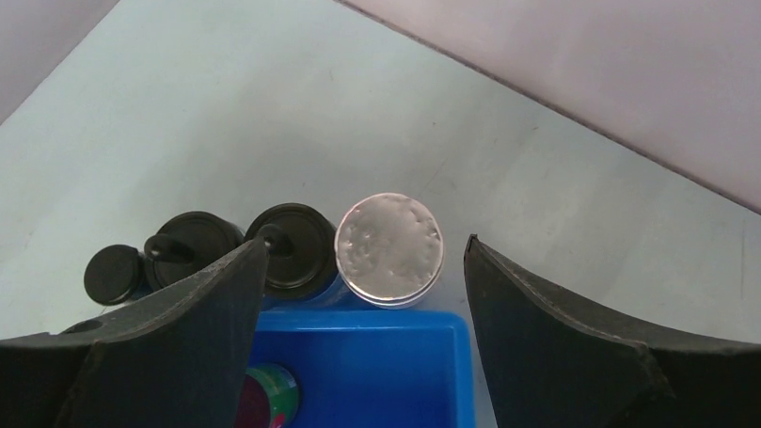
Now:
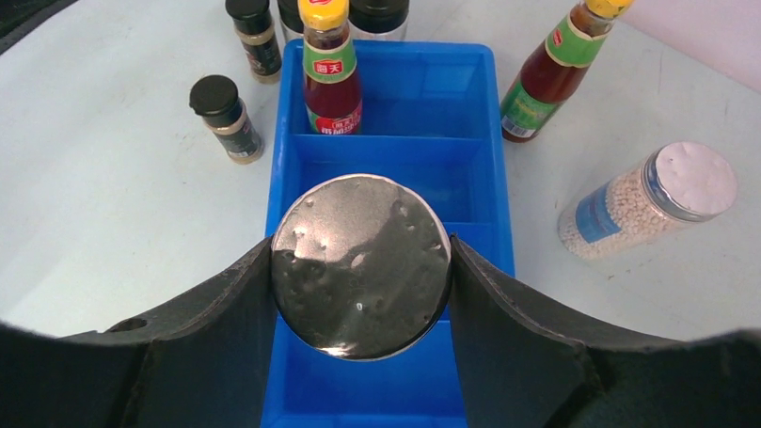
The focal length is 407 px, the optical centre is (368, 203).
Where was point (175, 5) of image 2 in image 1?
[83, 194]
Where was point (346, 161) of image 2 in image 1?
out of view
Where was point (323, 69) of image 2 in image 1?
out of view
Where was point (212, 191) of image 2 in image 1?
out of view
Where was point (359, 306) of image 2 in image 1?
moved
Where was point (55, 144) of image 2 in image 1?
out of view
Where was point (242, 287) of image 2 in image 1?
on the gripper
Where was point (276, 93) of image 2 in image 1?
hidden
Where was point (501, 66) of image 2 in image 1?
hidden
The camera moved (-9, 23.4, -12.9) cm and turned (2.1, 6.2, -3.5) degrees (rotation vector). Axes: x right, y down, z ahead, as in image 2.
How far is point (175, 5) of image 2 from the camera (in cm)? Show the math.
Same point in image 1: (83, 194)
Lens distortion: small
Corrected for the turn = (83, 194) rotated by (-2.1, -6.2, 3.5) degrees = (13, 188)
Parallax in y = 188 - 5 = 183 px
Pixels from centre = 188 - 203 = -15 px
Depth = (focal length · move down - pixels from centre · move ahead) / parallax = (407 · 23.4 - (-15) · (-12.9)) / 183 = (9523.8 - 193.5) / 183 = 9330.3 / 183 = 51.0 cm
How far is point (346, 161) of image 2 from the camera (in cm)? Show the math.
Same point in image 1: out of view, so can't triangulate
Estimated depth ≈ 42.3 cm
